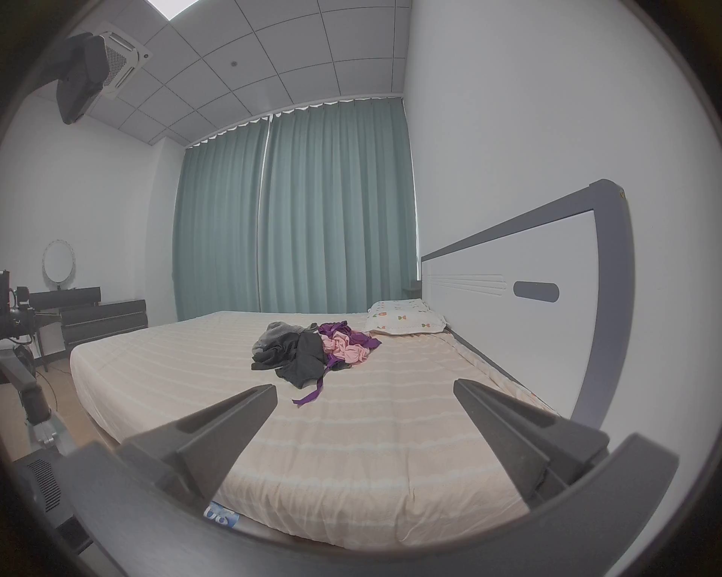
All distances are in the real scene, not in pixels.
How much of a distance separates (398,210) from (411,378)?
5.636 feet

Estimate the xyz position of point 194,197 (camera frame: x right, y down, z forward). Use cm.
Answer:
(-233.4, -129.8, 206.5)

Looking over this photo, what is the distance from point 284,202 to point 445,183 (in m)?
1.69

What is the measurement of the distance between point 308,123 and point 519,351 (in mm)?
2805

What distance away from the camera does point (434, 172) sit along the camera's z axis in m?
1.12

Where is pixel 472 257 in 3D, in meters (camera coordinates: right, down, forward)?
(0.433, -0.122, 0.687)

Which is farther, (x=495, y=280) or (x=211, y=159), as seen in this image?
(x=211, y=159)

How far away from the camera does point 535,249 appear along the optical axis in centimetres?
34.4

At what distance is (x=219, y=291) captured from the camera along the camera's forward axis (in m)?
2.11

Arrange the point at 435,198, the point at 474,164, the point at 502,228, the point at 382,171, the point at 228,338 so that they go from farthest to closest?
the point at 382,171
the point at 435,198
the point at 228,338
the point at 474,164
the point at 502,228

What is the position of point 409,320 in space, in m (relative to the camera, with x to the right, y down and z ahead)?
(0.254, 0.165, 0.981)

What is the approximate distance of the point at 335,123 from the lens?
1841 mm

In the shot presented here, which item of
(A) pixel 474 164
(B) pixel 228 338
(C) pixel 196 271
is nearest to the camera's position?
(A) pixel 474 164

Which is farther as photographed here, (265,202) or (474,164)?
(265,202)

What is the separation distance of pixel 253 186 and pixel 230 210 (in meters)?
0.42

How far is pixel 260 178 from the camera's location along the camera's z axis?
1.96m

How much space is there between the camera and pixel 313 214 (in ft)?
6.35

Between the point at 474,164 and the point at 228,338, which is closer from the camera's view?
the point at 474,164

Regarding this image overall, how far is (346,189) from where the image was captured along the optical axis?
74.68 inches

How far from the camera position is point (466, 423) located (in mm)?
326

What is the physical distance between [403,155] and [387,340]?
1.94 metres

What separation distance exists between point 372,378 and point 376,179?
1.93m

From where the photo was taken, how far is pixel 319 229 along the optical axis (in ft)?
6.37
